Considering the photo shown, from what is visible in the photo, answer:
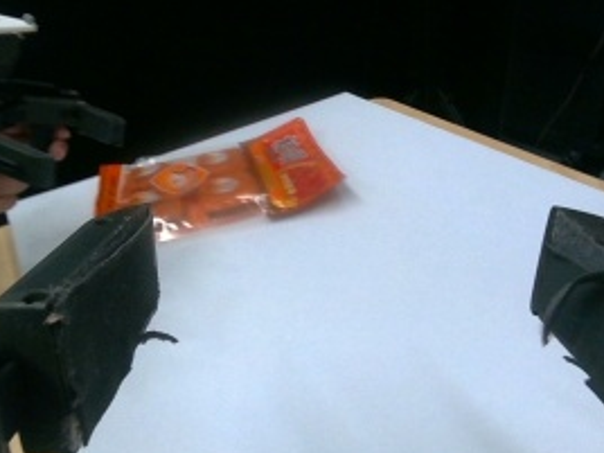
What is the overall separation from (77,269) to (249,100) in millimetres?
1382

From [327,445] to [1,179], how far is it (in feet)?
1.04

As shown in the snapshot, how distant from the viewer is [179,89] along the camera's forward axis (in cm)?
126.6

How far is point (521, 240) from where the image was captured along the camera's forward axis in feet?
1.39

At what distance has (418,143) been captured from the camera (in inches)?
23.36

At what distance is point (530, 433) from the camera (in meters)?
0.28

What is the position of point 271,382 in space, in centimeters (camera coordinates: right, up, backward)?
(-2.0, -10.4, -33.0)

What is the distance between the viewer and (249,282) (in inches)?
16.40

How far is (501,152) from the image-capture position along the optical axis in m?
0.56

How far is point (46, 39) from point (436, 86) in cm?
118.3

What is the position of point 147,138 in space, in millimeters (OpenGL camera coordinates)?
(-406, 232, -1277)

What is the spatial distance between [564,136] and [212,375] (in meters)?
1.59

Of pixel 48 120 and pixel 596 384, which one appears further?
pixel 48 120

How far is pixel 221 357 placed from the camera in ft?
1.16

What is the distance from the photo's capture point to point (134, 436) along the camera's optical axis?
30.7 cm

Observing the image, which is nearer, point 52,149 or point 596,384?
point 596,384

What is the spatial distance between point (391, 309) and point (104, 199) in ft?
1.06

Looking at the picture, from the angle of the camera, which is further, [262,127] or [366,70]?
[366,70]

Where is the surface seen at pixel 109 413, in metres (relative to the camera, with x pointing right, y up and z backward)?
(-0.127, -0.123, -0.323)

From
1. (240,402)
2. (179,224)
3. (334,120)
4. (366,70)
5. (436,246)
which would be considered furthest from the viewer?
(366,70)

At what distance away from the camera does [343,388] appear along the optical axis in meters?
0.32

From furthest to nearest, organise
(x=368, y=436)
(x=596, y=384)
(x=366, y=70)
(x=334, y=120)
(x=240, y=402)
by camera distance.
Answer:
(x=366, y=70) → (x=334, y=120) → (x=240, y=402) → (x=368, y=436) → (x=596, y=384)

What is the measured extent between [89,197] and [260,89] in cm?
91.7
